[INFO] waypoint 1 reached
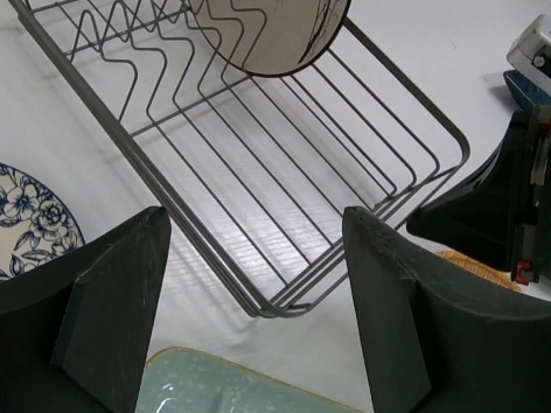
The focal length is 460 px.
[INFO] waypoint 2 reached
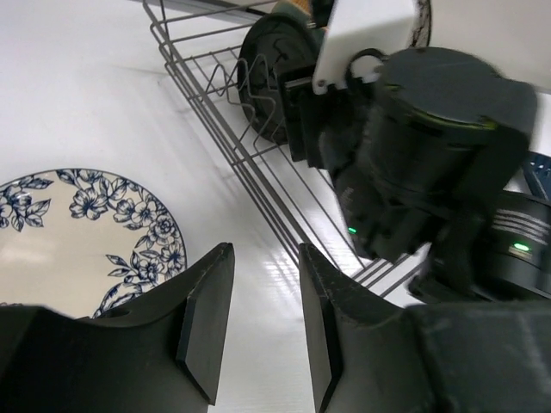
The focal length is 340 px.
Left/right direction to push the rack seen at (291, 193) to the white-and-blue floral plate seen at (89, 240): left.
